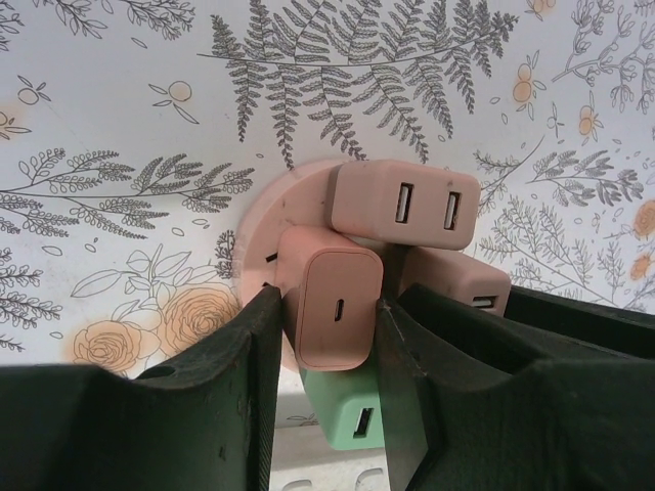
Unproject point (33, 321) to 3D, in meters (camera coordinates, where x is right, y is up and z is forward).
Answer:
(-0.119, -0.031, 0.163)

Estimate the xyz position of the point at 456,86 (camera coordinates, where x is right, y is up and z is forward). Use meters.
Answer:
(0.069, 0.083, 0.207)

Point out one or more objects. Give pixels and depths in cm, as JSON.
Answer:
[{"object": "green plug", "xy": [354, 414], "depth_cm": 13.9}, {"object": "round pink socket", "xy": [264, 220], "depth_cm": 16.7}]

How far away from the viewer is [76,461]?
0.035 meters

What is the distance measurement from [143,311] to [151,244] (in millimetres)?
31

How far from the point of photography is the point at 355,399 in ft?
0.451

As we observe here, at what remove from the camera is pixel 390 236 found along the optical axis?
12.6 centimetres

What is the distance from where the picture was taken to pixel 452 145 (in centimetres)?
21.5

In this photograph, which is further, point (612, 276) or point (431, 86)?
point (612, 276)

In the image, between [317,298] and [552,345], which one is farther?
[317,298]

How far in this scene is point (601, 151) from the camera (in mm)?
258

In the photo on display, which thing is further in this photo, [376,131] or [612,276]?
[612,276]

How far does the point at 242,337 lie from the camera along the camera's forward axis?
0.314ft

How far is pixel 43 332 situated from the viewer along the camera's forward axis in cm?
16.5

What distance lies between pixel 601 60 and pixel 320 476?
0.285 meters

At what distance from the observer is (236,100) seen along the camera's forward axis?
170 millimetres

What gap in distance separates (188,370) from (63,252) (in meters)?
0.120

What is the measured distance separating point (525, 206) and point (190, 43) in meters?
0.205
